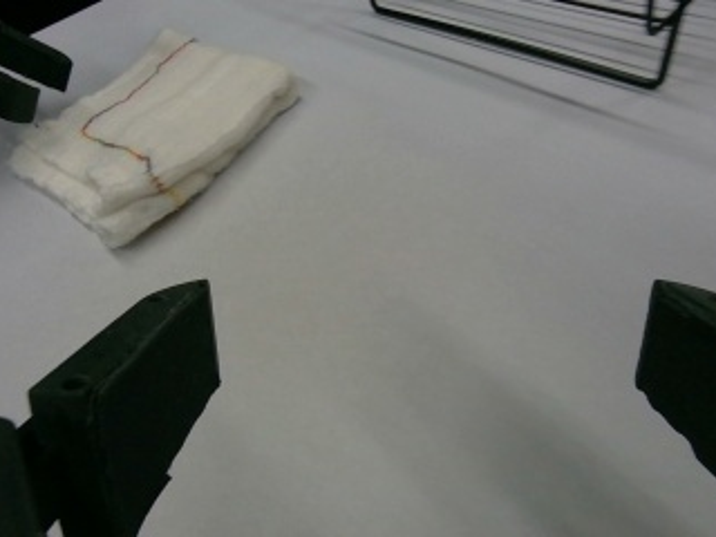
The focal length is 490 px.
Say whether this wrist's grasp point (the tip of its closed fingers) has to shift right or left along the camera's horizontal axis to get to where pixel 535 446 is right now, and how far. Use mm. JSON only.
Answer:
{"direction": "right", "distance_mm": 37}

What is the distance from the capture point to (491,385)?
152 mm

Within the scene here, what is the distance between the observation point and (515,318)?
0.164 m

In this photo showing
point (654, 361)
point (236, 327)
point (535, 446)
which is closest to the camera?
point (654, 361)

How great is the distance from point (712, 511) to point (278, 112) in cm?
25.6

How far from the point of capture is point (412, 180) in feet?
0.719

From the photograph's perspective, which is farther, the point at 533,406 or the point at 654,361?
the point at 533,406

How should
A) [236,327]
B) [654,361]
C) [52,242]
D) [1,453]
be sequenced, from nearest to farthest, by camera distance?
[1,453], [654,361], [236,327], [52,242]

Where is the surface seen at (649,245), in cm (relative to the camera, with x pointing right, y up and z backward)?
(10.5, 0.8, -16.9)

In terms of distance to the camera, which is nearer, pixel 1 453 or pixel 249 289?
pixel 1 453

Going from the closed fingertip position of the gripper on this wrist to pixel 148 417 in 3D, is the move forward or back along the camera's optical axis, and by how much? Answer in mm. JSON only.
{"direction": "back", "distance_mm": 41}

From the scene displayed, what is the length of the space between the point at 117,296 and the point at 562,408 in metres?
0.185

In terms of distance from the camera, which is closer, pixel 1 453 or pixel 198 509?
pixel 1 453

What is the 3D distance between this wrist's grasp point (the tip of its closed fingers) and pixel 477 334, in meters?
0.061

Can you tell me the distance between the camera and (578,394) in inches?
5.64

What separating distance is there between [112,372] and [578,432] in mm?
124

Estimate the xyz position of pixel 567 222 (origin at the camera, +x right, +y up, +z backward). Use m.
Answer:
(0.081, 0.018, -0.184)

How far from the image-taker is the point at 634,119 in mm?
209

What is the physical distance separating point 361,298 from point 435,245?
3.7 centimetres

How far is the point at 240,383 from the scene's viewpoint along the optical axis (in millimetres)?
174

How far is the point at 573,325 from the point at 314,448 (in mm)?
93

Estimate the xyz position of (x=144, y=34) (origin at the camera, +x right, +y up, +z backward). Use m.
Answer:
(-0.172, 0.189, -0.399)

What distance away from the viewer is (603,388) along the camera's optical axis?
0.468 ft

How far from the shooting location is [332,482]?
14.5 cm

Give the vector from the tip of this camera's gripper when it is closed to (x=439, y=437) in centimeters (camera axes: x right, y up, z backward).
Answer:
(1.0, -4.5, -3.4)

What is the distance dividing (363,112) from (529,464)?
0.193m

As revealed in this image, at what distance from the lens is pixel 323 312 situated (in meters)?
0.186
